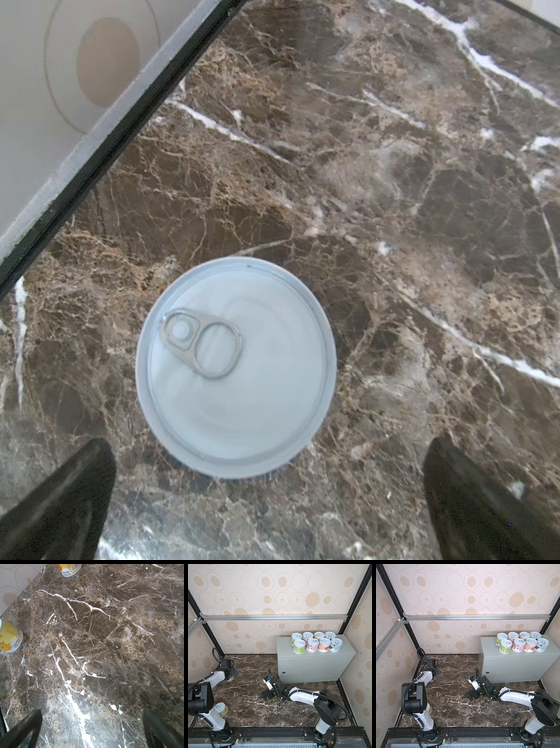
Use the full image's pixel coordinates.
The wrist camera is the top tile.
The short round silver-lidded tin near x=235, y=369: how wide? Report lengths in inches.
Approx. 3.0 in

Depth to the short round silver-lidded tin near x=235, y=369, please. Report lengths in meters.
Approx. 0.119 m

